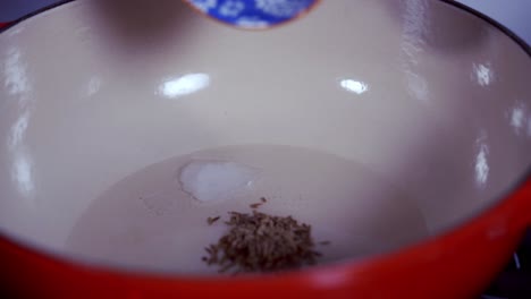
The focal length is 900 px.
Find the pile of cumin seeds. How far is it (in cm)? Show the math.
Position in the image: (262, 244)
Endpoints: (205, 248), (312, 241)
Apparent size = √((312 − 205)² + (248 − 241)²) = 107 px
Actual size ≈ 4.8 cm
Distance = focal length × actual size ÷ apparent size = 900 × 4.8 ÷ 107 = 40.4 cm
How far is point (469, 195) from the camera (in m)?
0.42
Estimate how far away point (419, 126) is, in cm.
47.1
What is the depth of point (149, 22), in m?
0.50
